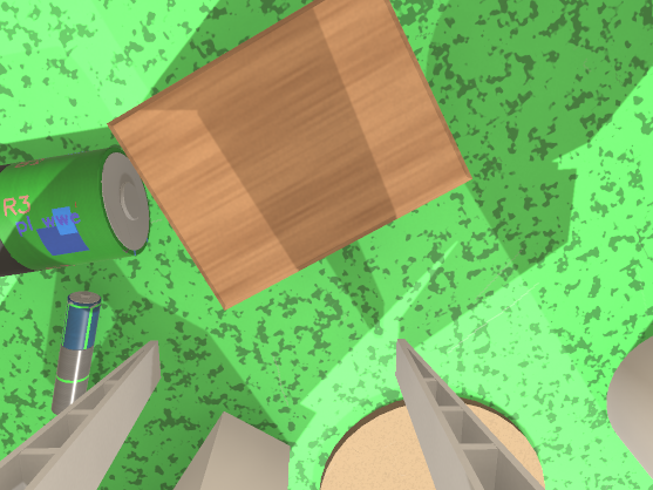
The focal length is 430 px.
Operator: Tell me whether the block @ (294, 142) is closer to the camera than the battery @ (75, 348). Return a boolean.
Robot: True
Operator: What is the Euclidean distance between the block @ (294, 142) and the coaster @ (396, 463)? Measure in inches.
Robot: 5.4 inches
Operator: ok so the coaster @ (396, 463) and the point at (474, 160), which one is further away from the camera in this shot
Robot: The coaster @ (396, 463)
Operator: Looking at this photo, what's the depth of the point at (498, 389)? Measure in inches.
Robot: 6.6 inches
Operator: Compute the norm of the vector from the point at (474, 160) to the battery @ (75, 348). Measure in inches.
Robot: 5.9 inches
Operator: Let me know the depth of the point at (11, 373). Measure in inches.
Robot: 6.2 inches
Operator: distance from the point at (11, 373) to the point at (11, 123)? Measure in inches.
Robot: 3.6 inches
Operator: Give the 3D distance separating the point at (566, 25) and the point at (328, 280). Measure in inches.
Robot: 4.5 inches
